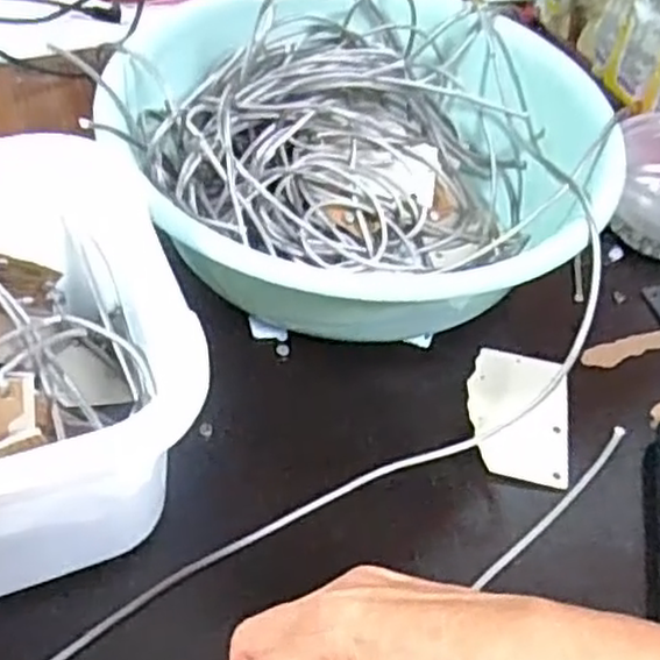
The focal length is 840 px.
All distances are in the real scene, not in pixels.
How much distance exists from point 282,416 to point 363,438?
4.7 cm

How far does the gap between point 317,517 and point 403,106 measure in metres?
0.301

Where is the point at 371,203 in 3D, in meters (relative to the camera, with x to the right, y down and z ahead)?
(0.026, -0.079, 0.527)

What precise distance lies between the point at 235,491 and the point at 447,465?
4.46 inches

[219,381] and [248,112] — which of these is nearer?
[219,381]

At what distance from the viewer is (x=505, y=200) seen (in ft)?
1.880

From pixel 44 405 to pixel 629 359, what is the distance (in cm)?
34.0

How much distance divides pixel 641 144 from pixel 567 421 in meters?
0.240

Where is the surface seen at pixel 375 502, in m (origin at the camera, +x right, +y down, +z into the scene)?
(0.024, 0.092, 0.449)

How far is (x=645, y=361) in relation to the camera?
0.517 meters

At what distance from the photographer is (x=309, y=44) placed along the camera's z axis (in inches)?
22.39

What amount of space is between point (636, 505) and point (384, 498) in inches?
5.17

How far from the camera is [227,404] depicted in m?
0.463

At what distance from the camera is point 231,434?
453mm

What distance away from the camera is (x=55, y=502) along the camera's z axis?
1.097ft

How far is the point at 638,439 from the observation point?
1.539ft

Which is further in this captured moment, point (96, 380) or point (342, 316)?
point (342, 316)

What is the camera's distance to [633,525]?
437 mm

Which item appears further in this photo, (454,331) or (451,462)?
(454,331)

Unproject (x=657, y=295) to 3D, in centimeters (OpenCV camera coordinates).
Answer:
(21.1, -2.3, 54.9)

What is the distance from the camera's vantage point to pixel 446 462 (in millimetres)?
452
